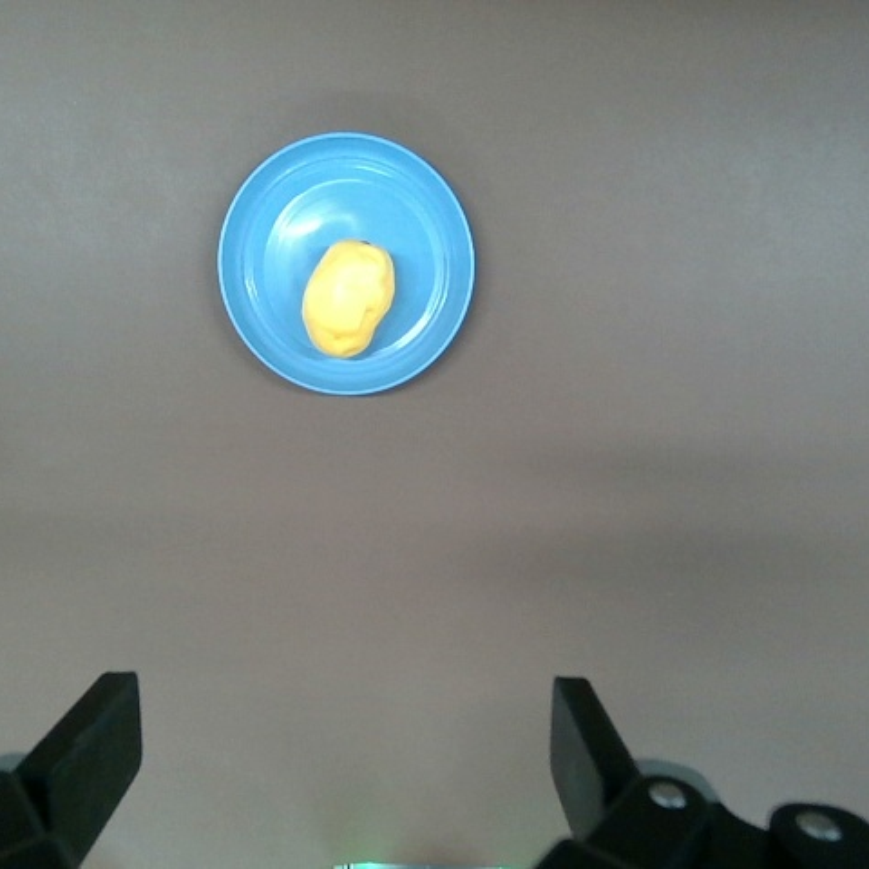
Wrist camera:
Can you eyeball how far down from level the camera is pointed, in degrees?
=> 78°
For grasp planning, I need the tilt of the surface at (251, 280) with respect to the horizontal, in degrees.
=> 19°
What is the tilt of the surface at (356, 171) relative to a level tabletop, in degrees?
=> 14°
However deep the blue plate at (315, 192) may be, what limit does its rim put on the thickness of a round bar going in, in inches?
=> 7 inches
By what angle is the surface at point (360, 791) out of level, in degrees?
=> 0°
